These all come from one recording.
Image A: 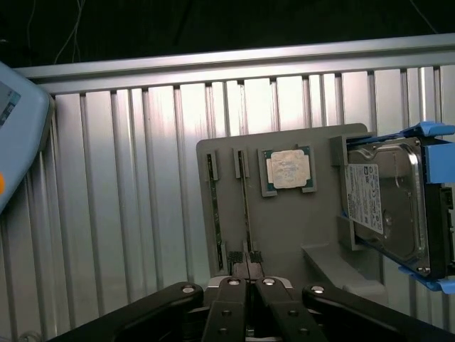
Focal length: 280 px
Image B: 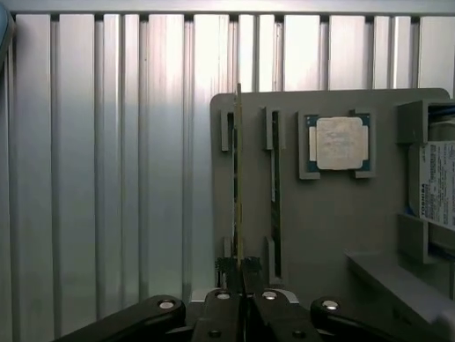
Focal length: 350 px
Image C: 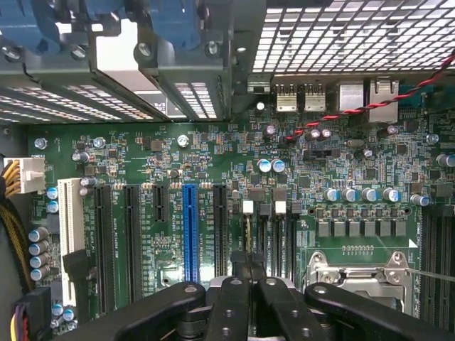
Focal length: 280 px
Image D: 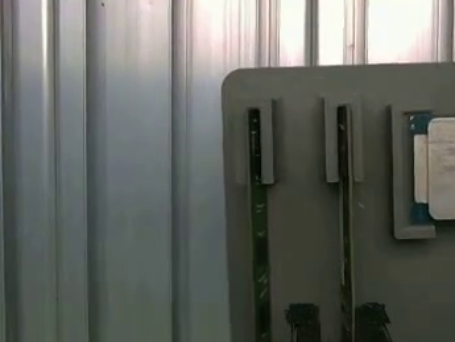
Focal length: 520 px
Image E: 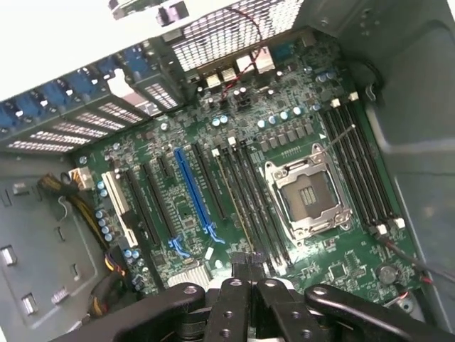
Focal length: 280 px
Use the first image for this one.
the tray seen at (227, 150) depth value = 339 millimeters.
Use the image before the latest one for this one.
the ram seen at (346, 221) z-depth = 210 millimeters.
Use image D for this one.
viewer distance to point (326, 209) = 225 millimeters.
